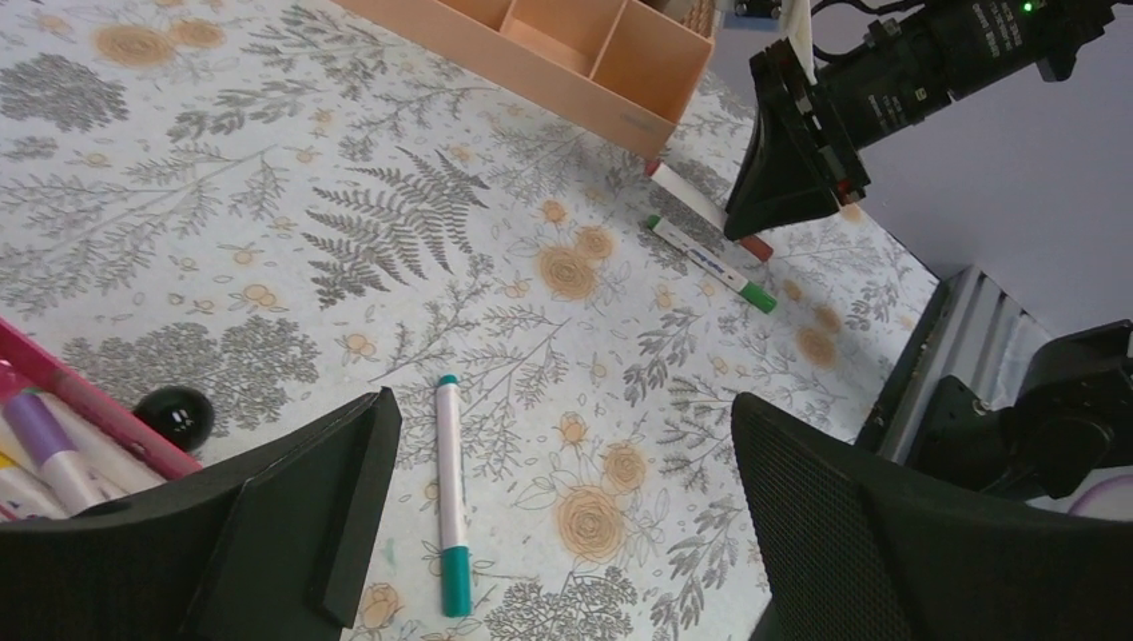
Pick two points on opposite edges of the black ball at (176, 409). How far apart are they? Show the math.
True size ≈ 2.9 cm
Endpoints: (152, 392), (210, 434)
Size in pixels = √((210 − 152)² + (434 − 392)²) = 72 px
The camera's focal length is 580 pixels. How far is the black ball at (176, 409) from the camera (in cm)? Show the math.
Depth = focal length × true size ÷ size in pixels = 580 × 2.9 ÷ 72 = 23.4 cm
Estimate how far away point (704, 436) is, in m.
0.38
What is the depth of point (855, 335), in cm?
50.0
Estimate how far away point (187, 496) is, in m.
0.08
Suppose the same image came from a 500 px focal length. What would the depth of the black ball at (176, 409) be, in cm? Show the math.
Depth = focal length × true size ÷ size in pixels = 500 × 2.9 ÷ 72 = 20.1 cm
